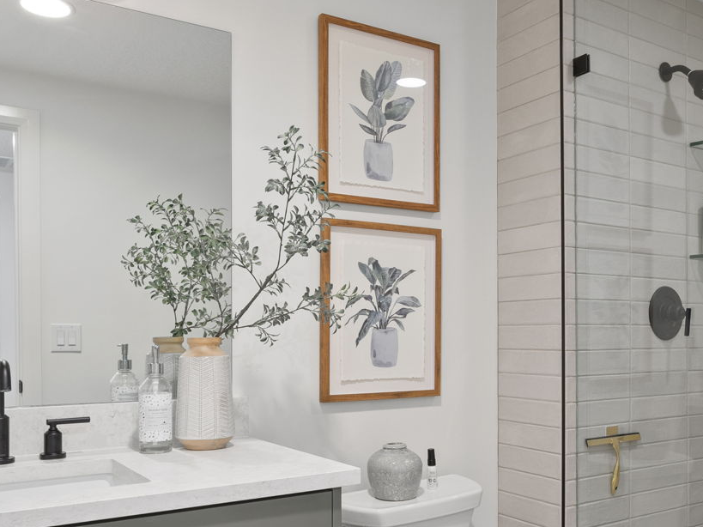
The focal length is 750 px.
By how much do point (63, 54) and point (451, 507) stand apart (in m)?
1.51

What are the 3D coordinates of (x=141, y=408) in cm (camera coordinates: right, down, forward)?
(-49, 35, 180)

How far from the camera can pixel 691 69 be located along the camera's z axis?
2122 mm

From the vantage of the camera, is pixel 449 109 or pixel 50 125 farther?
pixel 449 109

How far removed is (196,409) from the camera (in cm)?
179

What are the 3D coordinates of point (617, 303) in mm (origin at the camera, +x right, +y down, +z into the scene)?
(810, 126, 2213)

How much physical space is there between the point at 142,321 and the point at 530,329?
3.92 ft

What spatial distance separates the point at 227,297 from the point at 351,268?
40 centimetres

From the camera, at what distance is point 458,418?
246cm

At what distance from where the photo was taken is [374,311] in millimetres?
2302

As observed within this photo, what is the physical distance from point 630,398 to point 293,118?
4.25 ft

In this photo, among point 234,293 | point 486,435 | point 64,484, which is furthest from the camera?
point 486,435

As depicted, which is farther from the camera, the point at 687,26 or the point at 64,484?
the point at 687,26

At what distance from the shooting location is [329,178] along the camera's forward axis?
224 cm

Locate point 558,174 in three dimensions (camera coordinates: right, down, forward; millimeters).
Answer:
(649, -267, 2323)

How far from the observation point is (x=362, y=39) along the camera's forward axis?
2.34m

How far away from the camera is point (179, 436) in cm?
181

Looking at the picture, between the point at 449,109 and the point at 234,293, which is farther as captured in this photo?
the point at 449,109

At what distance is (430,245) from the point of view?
242 cm

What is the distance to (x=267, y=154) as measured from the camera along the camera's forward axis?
84.3 inches

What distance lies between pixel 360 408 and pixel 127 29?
121cm

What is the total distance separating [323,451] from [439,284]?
664 millimetres

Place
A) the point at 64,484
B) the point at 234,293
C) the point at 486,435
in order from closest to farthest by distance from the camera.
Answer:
the point at 64,484
the point at 234,293
the point at 486,435
